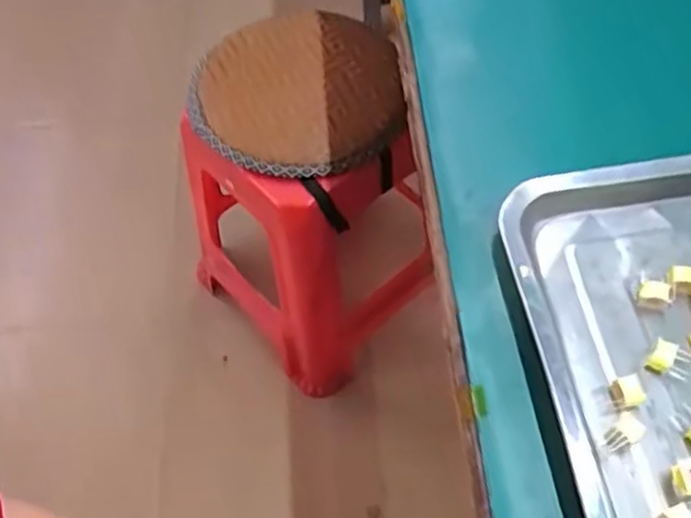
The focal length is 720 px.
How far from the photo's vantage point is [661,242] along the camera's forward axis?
1.492 ft

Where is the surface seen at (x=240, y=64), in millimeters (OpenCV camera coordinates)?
(-142, -262, 974)

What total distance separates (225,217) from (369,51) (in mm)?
417

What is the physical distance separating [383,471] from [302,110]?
22.11 inches

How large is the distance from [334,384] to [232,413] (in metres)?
0.229

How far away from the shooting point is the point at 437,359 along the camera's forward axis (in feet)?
3.648

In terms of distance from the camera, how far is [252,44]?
0.958m

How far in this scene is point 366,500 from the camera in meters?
1.117

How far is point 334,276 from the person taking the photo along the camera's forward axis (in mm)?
1045

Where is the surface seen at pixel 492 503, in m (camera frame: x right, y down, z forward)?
(0.079, 0.132, 0.385)

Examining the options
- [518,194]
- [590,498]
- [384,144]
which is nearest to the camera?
[590,498]

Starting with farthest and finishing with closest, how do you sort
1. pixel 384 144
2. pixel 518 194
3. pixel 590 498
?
1. pixel 384 144
2. pixel 518 194
3. pixel 590 498

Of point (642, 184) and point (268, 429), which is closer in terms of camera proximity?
point (642, 184)

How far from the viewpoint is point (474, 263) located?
46.1cm

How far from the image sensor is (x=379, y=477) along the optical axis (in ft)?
3.657

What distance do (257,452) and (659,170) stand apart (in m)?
0.941

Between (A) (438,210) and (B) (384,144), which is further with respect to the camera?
(B) (384,144)

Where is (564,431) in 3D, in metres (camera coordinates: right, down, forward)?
(0.112, 0.089, 0.369)

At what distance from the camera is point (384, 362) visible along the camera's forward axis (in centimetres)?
114.6

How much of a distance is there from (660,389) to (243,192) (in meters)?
0.652

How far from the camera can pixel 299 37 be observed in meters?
0.950

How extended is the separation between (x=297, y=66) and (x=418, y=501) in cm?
65.3
